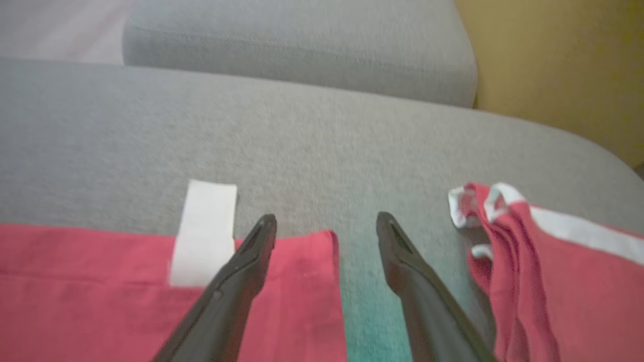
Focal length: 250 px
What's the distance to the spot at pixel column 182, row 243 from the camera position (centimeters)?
12.1
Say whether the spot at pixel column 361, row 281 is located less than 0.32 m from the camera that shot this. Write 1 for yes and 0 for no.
1
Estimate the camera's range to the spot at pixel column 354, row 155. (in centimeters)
18.3
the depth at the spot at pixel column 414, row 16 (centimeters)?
37.1
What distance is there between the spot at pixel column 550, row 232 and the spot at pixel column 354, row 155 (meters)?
0.123
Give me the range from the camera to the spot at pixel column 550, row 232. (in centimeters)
12.9
